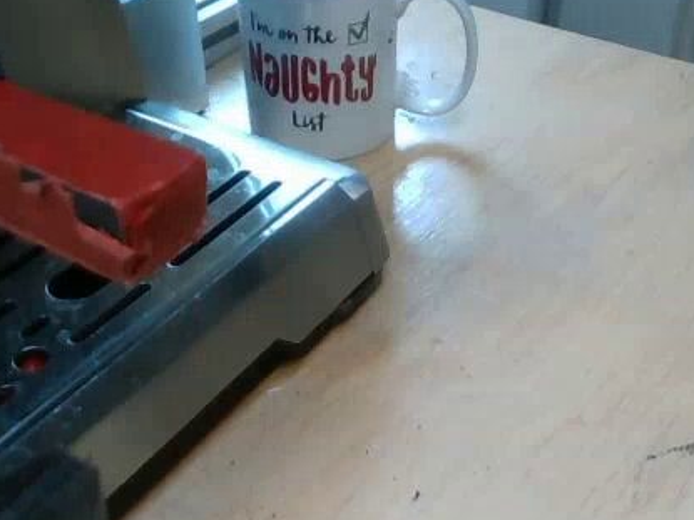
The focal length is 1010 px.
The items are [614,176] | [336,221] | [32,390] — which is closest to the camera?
[32,390]

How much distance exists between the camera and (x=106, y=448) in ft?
1.080

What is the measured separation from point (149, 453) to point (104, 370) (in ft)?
0.118

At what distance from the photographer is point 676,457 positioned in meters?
0.368

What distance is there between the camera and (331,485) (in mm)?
362

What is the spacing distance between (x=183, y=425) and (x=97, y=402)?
0.042 metres

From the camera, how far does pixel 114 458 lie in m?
0.333

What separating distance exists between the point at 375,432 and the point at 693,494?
0.118 metres

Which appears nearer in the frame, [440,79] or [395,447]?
[395,447]

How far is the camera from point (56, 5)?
42.5cm

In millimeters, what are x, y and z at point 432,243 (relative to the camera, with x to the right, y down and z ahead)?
(41, -8, 483)

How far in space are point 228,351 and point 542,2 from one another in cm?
130.4

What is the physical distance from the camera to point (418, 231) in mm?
491

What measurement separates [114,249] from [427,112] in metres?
0.438

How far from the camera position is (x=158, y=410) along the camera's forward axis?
0.347 m

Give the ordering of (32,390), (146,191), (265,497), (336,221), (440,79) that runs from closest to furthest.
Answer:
1. (146,191)
2. (32,390)
3. (265,497)
4. (336,221)
5. (440,79)

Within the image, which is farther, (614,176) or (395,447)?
(614,176)

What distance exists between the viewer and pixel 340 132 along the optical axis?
0.533 m

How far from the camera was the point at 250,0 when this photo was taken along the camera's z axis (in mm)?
504

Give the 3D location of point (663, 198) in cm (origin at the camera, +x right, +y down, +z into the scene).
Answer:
(16.2, -3.2, 51.2)

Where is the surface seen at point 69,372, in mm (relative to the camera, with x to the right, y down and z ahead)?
(-87, 36, 330)

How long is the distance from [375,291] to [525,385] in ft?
0.283

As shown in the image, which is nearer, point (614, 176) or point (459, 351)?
point (459, 351)
